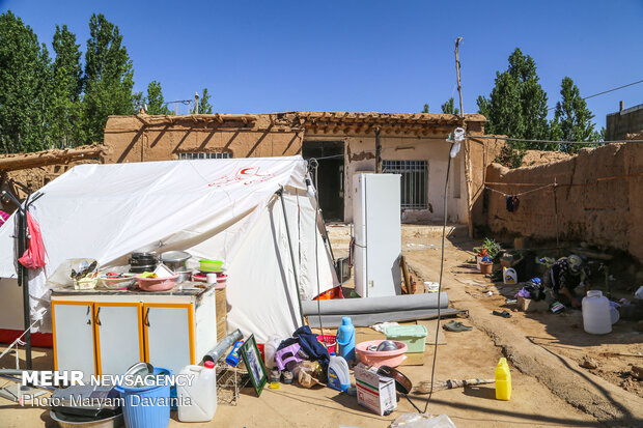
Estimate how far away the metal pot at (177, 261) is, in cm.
470.9
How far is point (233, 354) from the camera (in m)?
4.078
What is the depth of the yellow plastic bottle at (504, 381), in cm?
374.3
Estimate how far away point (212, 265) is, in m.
4.613
